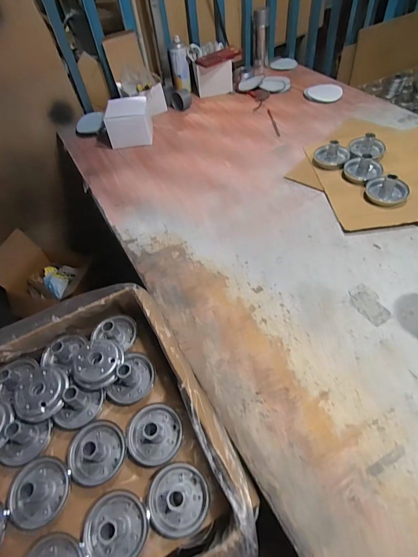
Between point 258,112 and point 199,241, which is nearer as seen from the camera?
point 199,241

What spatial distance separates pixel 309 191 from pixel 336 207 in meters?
0.087

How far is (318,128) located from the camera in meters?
1.059

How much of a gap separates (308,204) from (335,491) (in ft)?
2.015

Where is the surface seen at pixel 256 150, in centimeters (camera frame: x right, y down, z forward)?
(15.0, -40.8, 102.5)

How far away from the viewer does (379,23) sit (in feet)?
5.790

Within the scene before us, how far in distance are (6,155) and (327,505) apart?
1482mm

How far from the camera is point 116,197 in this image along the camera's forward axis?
895mm

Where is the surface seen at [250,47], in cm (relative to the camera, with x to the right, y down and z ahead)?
(18.2, -101.9, 142.5)

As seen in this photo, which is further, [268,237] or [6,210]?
[6,210]

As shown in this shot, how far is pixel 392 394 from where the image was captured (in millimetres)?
511

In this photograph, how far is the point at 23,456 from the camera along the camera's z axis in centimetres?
54.5

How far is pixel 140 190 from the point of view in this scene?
3.005ft

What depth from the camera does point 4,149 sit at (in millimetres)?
1243

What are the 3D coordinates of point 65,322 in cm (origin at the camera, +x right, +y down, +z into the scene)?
(-27.3, 8.5, 61.6)

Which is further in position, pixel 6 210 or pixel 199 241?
pixel 6 210

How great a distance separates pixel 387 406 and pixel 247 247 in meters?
0.411

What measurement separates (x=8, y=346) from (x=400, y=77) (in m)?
2.194

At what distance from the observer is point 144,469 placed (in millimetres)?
524

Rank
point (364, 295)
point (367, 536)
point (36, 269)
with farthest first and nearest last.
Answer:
point (36, 269)
point (364, 295)
point (367, 536)

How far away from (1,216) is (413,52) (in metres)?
2.435

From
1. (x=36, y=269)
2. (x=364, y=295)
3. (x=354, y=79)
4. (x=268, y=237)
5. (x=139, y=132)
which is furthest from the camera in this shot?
(x=354, y=79)

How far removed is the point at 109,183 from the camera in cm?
97.0
